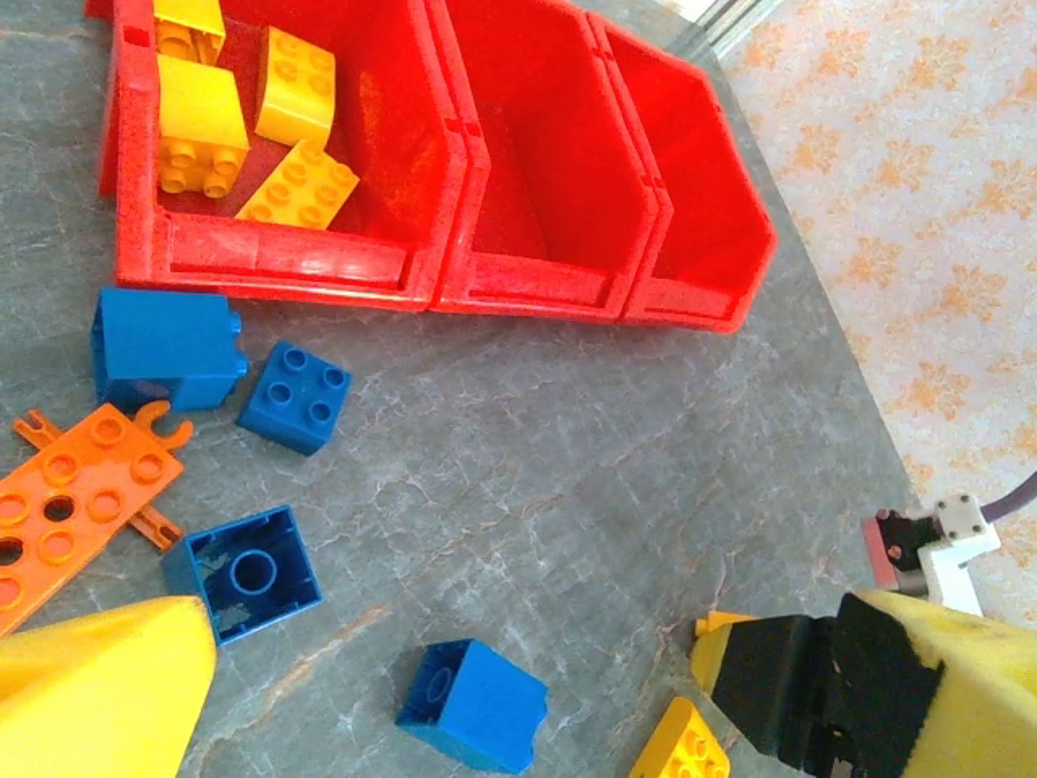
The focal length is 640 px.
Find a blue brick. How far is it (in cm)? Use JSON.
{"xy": [473, 705], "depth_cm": 21.9}
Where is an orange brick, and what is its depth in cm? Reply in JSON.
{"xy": [76, 493], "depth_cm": 18.6}
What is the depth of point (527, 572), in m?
0.291
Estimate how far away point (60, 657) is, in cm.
7.4
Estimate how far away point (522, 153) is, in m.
0.400
